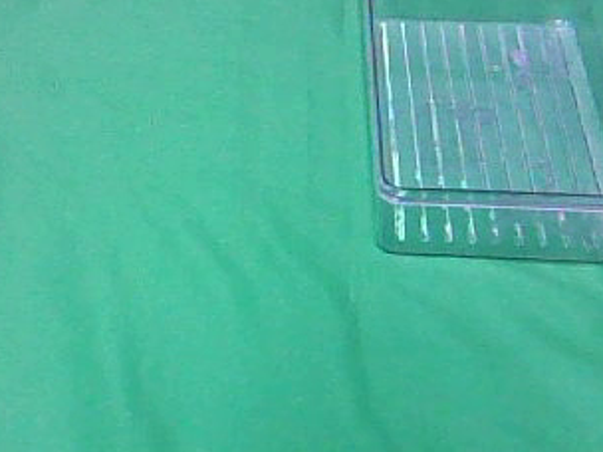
Taking depth into account, point (312, 343) and point (496, 415) are 81 millimeters apart.
Relative to the camera, point (189, 383) sits at a depth of 410 millimeters.
The image puts point (534, 102) at a depth of 536 millimeters.
